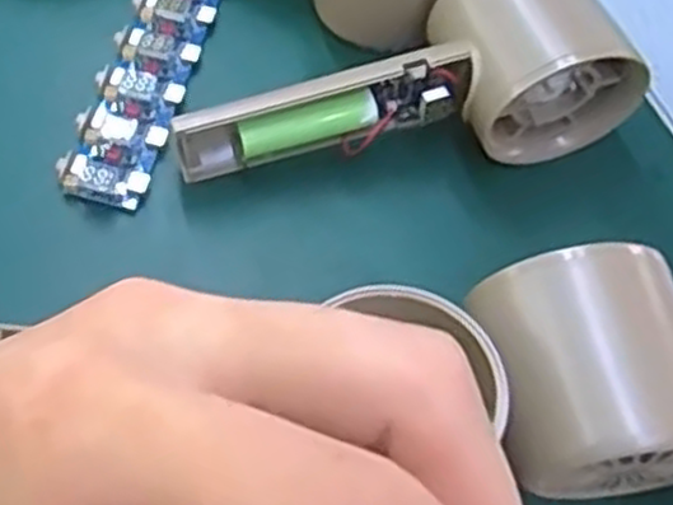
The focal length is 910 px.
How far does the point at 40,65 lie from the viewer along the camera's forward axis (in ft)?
1.251

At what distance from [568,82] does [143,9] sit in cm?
16.5

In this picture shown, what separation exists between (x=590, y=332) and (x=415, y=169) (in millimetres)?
108

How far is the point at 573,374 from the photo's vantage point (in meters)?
0.267

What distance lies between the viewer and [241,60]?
372mm

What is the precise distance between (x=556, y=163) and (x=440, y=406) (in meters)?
0.237

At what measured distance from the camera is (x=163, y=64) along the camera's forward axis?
35.4cm

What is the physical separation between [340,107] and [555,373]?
119 mm

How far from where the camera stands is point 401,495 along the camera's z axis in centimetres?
11.8

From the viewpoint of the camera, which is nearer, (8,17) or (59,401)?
(59,401)

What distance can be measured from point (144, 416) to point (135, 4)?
0.922ft

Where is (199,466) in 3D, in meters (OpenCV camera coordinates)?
(-0.018, 0.027, 0.118)

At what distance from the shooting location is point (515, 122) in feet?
1.123

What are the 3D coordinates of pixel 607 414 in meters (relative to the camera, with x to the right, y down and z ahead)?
(0.067, 0.040, 0.260)

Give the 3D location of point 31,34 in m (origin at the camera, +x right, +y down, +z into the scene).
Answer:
(-0.133, -0.096, 0.379)

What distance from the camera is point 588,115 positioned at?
350 millimetres

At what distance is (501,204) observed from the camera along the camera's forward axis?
0.356 metres

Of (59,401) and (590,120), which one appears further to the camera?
(590,120)

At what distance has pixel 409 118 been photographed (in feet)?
1.135
